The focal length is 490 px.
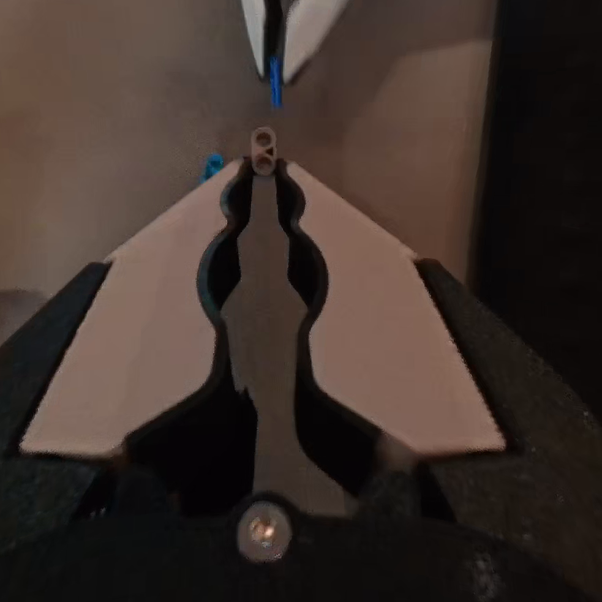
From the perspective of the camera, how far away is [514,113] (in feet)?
0.713

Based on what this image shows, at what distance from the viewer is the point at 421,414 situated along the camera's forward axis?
7.3cm

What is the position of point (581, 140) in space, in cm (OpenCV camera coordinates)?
(11.9, -7.0, 20.9)

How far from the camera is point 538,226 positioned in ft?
0.640

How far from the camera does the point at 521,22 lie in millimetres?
237

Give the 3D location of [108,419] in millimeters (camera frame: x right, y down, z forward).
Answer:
(-26, 15, 69)

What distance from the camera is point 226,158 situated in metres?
0.223

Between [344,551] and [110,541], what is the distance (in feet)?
0.078

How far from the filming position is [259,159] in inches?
5.55

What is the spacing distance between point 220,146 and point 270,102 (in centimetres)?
3.6

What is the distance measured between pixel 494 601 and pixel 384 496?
0.014m

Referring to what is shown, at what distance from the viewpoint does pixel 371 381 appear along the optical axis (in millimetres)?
76

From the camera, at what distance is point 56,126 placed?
0.225 metres

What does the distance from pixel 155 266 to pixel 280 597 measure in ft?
0.192

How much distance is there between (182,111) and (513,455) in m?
0.216

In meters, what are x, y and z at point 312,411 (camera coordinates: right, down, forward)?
(0.001, 0.015, 0.077)

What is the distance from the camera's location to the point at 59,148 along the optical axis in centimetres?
22.1
